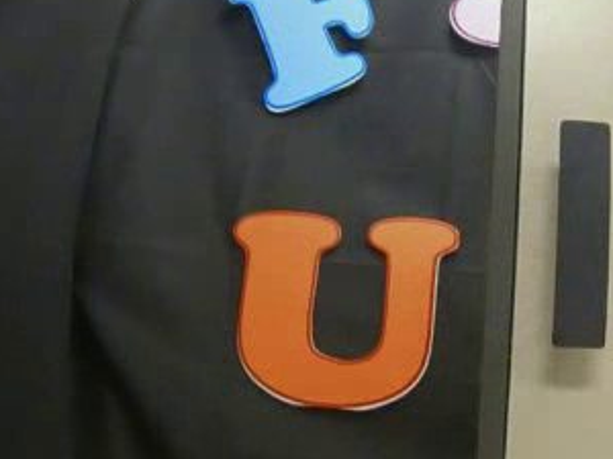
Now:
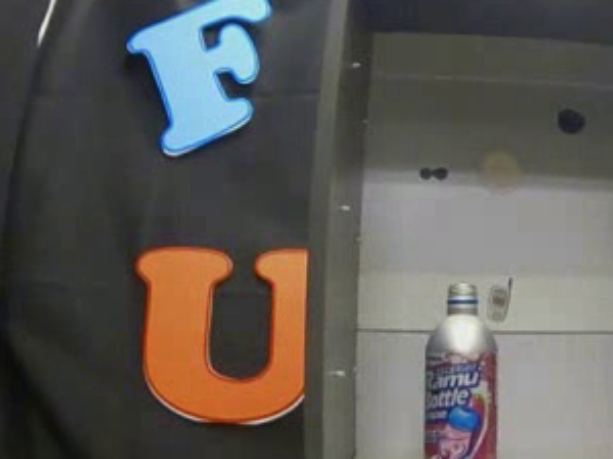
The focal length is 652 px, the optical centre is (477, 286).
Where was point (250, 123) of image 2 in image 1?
[363, 80]
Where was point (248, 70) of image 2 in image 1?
[361, 24]
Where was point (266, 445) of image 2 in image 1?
[380, 436]
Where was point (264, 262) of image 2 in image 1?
[378, 230]
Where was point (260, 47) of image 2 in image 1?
[374, 1]
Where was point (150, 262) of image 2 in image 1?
[249, 227]
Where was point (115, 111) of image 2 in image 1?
[212, 64]
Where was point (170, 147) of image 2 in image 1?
[273, 104]
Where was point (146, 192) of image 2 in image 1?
[245, 151]
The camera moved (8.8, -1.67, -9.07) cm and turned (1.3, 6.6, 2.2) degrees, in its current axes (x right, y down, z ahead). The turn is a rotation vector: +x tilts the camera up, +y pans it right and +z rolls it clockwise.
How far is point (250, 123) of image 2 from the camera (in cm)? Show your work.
Match in image 1: (363, 80)
Lens distortion: too large to triangulate
Depth ≈ 97.4 cm
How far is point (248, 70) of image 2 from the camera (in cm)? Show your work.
Match in image 1: (361, 24)
Lens distortion: too large to triangulate
Depth ≈ 99.7 cm
